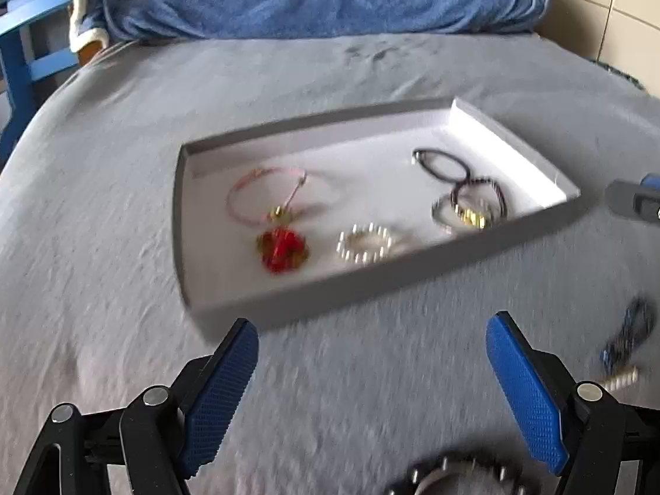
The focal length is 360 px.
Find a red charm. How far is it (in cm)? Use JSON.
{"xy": [280, 246], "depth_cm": 22.8}
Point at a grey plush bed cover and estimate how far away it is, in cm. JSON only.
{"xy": [78, 310], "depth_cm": 18.6}
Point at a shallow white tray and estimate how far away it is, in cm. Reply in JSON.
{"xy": [355, 153], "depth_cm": 34.0}
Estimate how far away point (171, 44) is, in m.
0.721
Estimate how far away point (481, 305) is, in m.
0.218
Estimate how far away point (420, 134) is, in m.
0.373
